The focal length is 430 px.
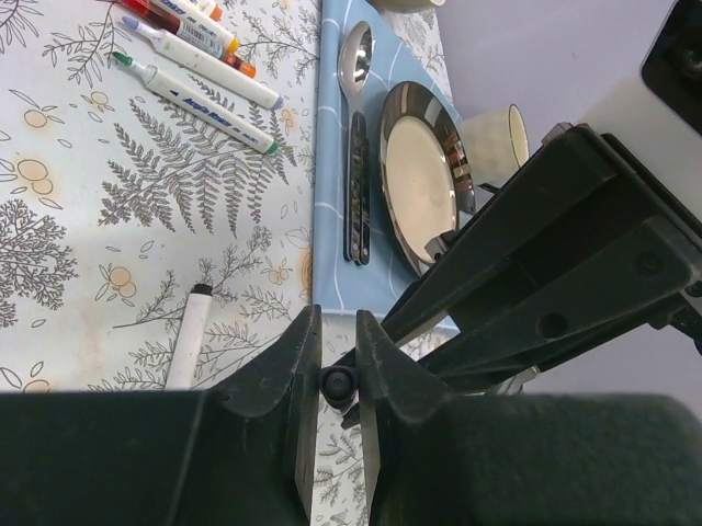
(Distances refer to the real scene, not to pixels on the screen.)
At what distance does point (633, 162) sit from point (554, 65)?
53.9cm

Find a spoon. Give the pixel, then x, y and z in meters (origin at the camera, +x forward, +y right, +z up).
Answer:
(357, 66), at (0.379, 0.013, 0.178)

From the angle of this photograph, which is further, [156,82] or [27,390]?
[156,82]

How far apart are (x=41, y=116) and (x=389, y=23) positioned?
0.40 meters

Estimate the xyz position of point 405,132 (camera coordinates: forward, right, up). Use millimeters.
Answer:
(449, 66, 141)

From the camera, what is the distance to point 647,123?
0.13 m

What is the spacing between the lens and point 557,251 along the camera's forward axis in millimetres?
147

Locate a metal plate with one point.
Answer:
(389, 143)

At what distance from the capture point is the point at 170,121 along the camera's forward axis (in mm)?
245

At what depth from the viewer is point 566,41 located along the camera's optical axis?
0.56 meters

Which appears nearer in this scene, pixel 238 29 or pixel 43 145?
pixel 43 145

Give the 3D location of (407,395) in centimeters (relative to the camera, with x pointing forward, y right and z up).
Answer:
(7.7, 1.2, -2.3)

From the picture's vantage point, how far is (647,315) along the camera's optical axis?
0.15 meters

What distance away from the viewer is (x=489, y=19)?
0.61m

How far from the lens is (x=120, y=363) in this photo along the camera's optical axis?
209 mm

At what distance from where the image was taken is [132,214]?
222 mm

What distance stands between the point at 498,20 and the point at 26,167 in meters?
0.63

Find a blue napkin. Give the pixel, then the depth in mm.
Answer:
(332, 197), 341 mm

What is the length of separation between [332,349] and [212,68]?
214mm

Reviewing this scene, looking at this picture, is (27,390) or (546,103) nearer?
(27,390)
